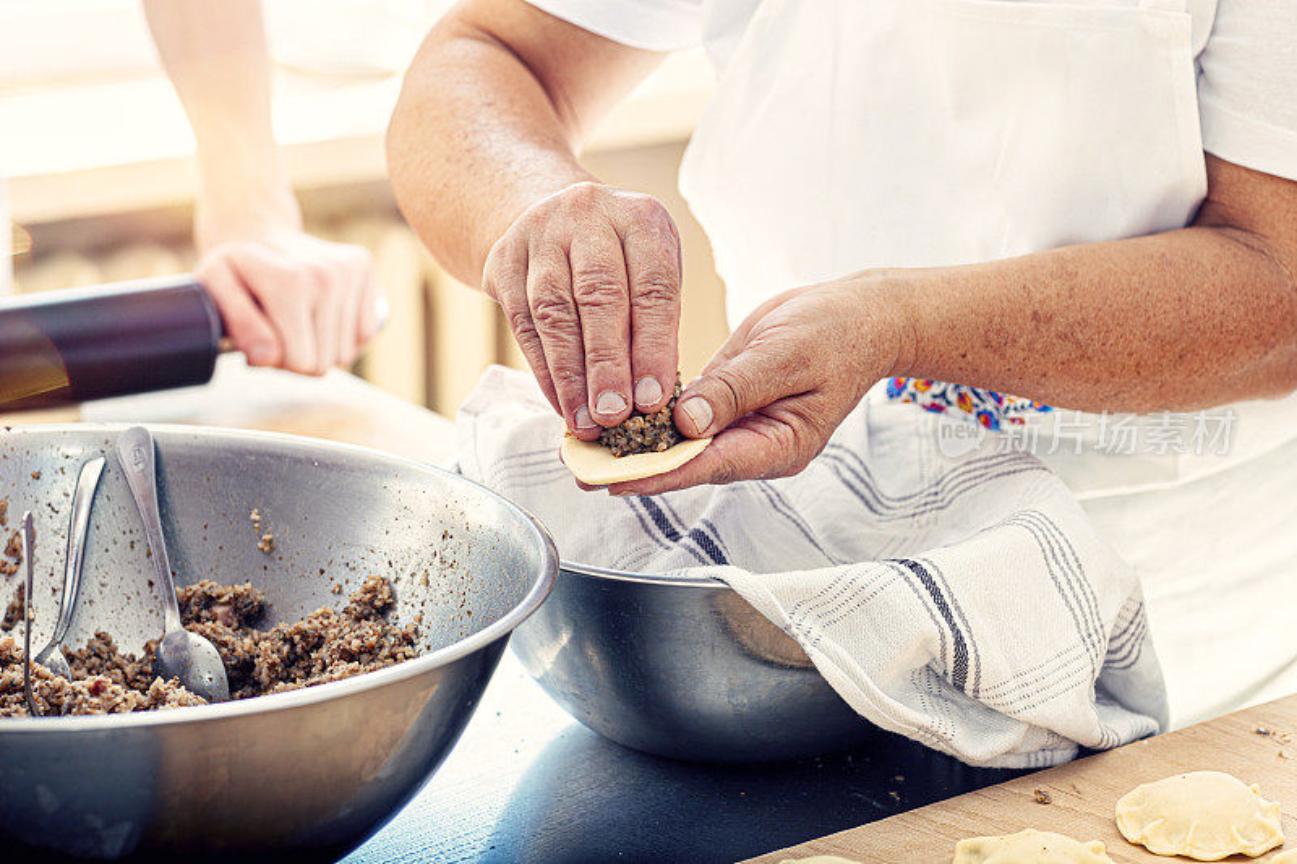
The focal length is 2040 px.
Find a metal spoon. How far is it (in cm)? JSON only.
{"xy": [175, 637], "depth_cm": 110.0}
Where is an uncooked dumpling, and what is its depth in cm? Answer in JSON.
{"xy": [1200, 817], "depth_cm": 105.5}
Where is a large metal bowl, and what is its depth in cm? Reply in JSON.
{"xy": [681, 670], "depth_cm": 108.9}
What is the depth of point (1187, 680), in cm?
143.0
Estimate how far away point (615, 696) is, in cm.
111.9
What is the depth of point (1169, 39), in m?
1.267
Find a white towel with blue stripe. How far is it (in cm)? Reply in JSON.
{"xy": [882, 573], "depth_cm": 110.0}
